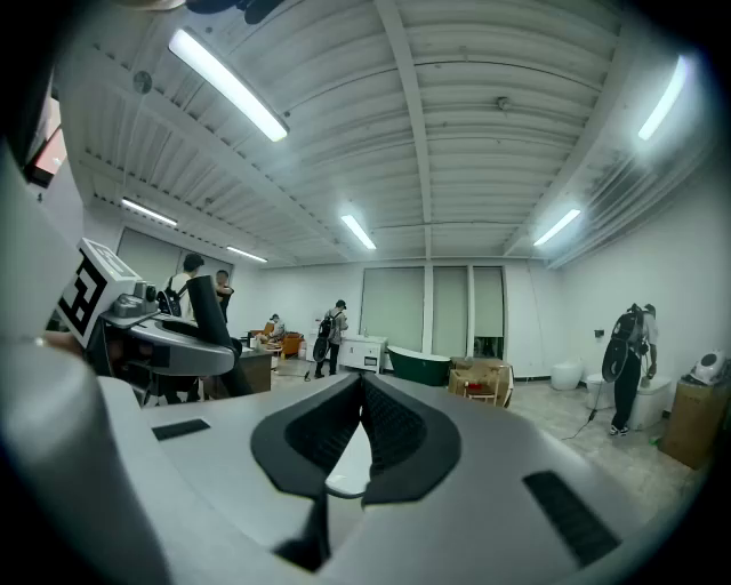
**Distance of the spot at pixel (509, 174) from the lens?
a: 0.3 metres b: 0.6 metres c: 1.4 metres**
c

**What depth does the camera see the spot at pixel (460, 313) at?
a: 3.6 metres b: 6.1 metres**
a

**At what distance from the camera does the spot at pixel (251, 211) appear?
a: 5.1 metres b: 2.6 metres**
b

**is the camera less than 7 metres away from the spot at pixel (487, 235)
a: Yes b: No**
a

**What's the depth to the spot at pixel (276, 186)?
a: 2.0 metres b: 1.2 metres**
a

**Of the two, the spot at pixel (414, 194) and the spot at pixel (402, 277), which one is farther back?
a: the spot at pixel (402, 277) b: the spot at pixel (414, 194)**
a

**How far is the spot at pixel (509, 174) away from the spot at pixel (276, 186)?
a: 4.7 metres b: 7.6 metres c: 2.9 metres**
c

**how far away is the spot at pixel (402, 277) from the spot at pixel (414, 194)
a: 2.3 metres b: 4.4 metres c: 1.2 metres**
a

